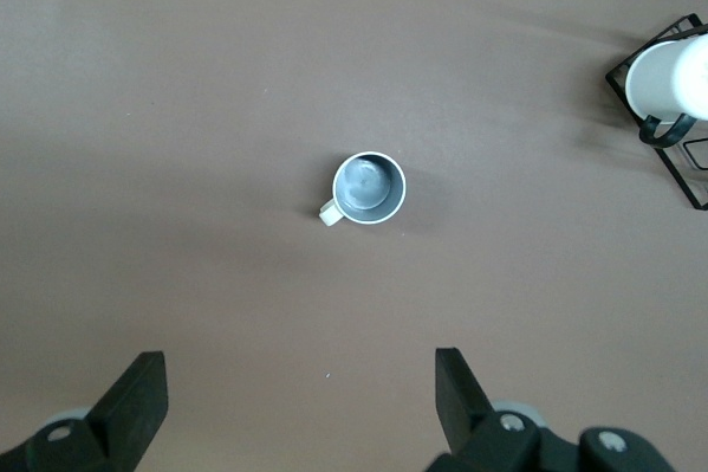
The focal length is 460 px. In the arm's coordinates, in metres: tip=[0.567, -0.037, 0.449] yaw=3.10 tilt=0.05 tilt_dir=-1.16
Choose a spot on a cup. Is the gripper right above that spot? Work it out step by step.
Cup: at (370, 181)
Spot straight below the gripper: (328, 215)
Gap right in the image ≈ 0.055 m
Gap up in the image ≈ 0.039 m
Image right, in the arm's axes = (cos(yaw), sin(yaw)) = (cos(3.10), sin(3.10)) = (-0.999, 0.042)
Image up, in the arm's axes = (-sin(yaw), cos(yaw)) = (-0.042, -0.999)
Move = gap right · image right + gap up · image up = 0.055 · (-0.999, 0.042) + 0.039 · (-0.042, -0.999) = (-0.057, -0.037) m
New position = tip + move = (0.567, -0.037) + (-0.057, -0.037) = (0.510, -0.074) m
Distance to move = √((-0.057)² + (-0.037)²) = 0.068 m
Lined up (within 0.02 m)? 0.068 ≥ 0.02, so no
